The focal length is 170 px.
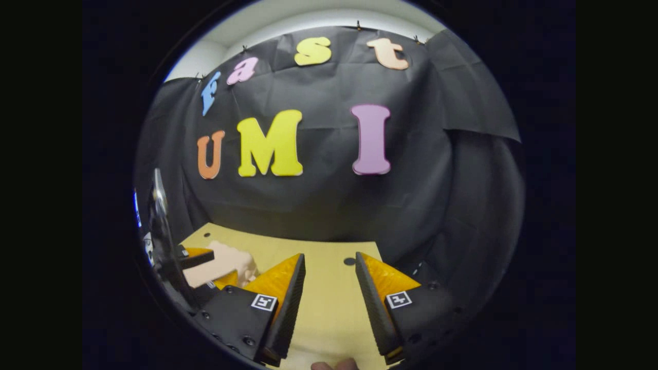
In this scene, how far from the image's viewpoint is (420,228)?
74.3 cm

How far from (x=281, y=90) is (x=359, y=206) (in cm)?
68.0

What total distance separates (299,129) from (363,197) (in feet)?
1.378

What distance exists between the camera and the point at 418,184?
0.667m

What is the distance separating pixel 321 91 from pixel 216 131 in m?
0.555

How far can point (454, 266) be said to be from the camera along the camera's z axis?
0.607 m

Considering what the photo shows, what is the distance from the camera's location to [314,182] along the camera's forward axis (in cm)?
69.9

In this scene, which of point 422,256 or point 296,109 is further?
point 422,256

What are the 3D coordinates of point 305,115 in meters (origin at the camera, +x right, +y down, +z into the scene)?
(-0.090, -0.392, 0.601)

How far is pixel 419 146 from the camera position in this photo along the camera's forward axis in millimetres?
604

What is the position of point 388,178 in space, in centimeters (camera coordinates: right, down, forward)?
(25.4, -10.6, 67.1)

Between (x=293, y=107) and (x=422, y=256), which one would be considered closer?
(x=293, y=107)

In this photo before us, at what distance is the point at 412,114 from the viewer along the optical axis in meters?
0.556

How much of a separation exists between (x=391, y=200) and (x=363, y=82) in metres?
0.590

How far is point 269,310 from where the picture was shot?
0.062 m

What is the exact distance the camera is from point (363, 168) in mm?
653

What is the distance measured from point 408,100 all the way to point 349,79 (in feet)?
0.866

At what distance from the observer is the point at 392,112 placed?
1.833 ft

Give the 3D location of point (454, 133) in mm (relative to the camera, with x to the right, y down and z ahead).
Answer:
(600, -361, 569)

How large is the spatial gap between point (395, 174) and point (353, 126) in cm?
28.2
